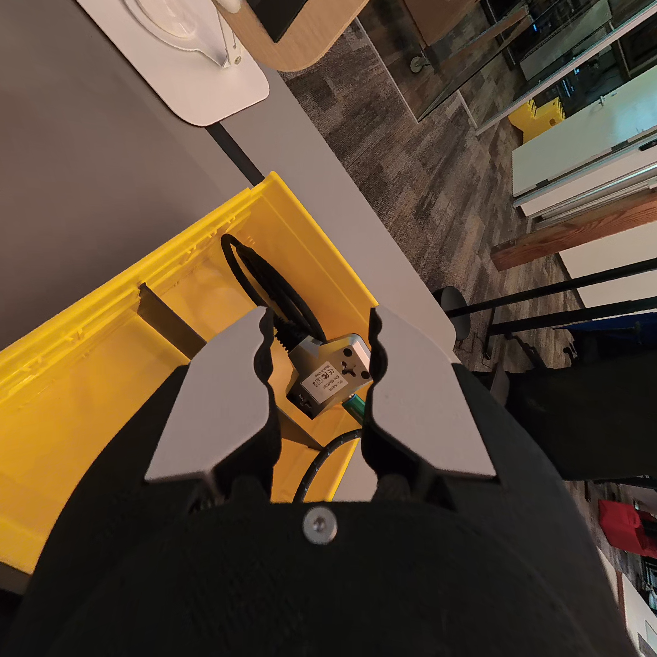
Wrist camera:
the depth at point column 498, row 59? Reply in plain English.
Along the camera's viewing axis, point column 498, row 59 is 4.230 meters out.
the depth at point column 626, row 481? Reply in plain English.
Along the camera's viewing axis, point column 626, row 481 is 2.919 meters out.
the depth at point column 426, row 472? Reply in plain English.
Along the camera's viewing axis, point column 426, row 472 is 0.064 meters out.
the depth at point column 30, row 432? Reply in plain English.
Along the camera's viewing axis, point column 30, row 432 is 0.198 meters out.
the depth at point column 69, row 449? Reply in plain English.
Along the camera's viewing axis, point column 69, row 449 is 0.209 meters out.
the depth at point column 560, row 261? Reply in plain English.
Along the camera's viewing axis, point column 560, row 261 is 4.374 meters out.
